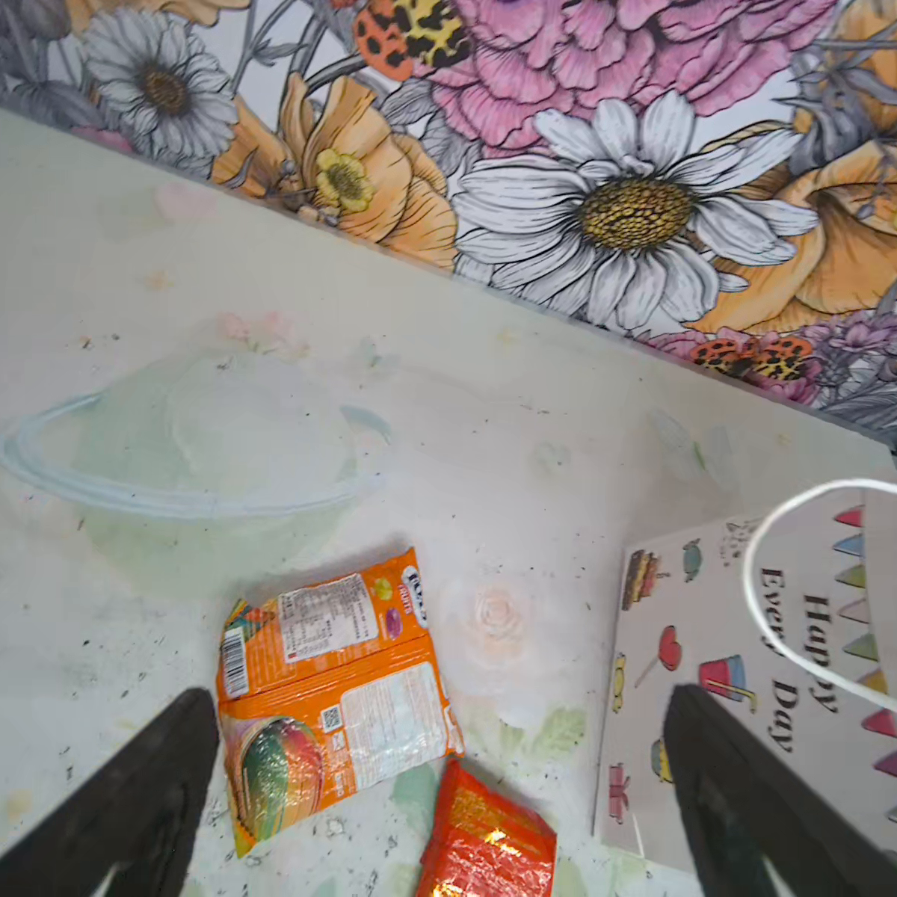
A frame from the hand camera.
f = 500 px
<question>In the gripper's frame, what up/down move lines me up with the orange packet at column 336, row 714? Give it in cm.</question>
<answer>Down 19.6 cm</answer>
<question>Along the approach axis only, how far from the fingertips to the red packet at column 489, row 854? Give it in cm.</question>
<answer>Roughly 10.7 cm</answer>
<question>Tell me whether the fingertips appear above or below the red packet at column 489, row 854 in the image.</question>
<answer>Above</answer>
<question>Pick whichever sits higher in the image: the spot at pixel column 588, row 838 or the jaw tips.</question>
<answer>The jaw tips</answer>
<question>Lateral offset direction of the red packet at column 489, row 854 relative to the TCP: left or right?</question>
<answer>Right</answer>
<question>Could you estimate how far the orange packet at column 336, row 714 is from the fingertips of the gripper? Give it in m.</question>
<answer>Roughly 0.251 m</answer>
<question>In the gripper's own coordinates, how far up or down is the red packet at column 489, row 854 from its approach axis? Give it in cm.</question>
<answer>Down 27.1 cm</answer>
